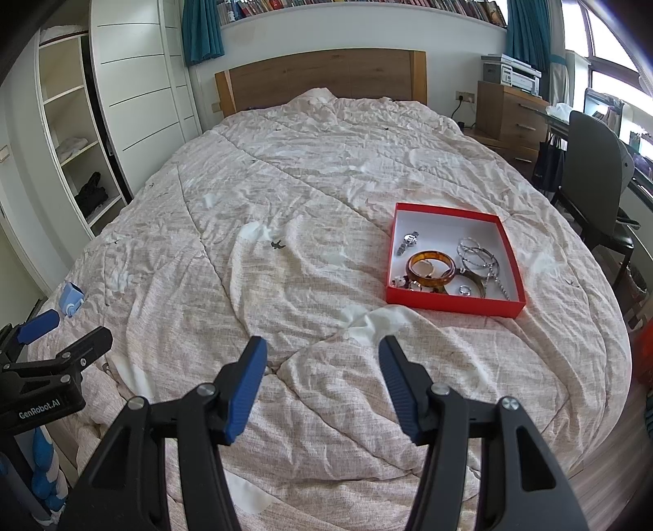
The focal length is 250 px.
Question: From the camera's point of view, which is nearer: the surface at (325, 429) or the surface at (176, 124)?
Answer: surface at (325, 429)

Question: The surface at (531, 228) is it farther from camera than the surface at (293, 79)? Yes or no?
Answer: No

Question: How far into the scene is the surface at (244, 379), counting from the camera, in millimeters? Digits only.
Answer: 83

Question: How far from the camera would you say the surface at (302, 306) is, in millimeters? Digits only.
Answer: 334

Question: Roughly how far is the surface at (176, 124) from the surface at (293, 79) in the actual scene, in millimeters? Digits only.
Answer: 915

